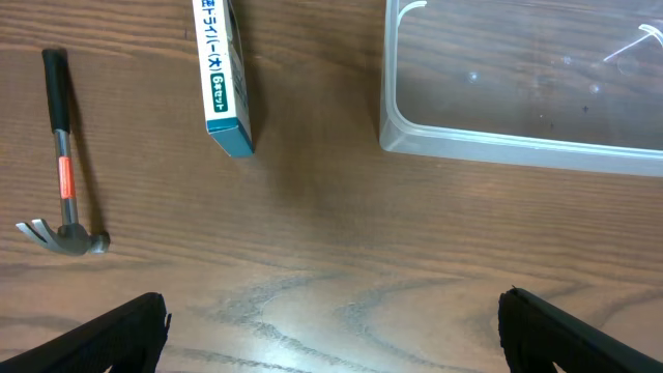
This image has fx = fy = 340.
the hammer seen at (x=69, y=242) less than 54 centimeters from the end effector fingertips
Yes
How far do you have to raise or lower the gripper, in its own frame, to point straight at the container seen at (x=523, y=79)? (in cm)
Move the gripper 2.4 centimeters up.
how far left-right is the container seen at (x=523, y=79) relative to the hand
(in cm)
18.2 centimeters to the right, approximately.
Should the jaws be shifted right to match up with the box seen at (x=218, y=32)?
No
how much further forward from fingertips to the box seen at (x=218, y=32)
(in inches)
Around 7.2 inches to go.
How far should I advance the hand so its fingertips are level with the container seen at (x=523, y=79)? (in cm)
About 26.2 centimeters.
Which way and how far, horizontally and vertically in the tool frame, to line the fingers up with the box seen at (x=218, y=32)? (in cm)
The sideways and vertical offset from the gripper's axis to the box seen at (x=218, y=32) is 8.0 centimeters to the left and 6.6 centimeters up.
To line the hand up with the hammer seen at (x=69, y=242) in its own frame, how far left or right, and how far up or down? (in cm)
The gripper should go 19.4 centimeters to the left and 7.3 centimeters down.
